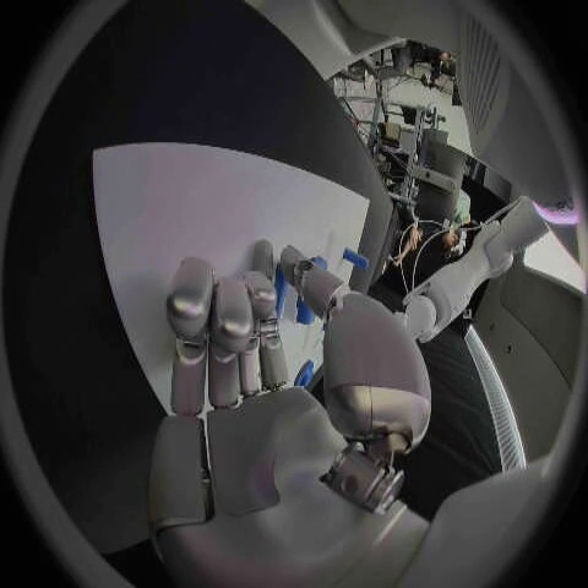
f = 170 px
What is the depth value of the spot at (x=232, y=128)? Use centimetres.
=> 8.2 cm or so.
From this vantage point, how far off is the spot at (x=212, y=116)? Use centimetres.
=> 7.0 cm from the camera.
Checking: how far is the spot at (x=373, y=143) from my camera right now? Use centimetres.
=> About 102.5 cm.
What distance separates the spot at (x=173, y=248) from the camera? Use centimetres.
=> It's roughly 8.4 cm from the lens.
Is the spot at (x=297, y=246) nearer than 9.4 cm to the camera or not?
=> No.
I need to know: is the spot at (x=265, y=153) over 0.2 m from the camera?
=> No.
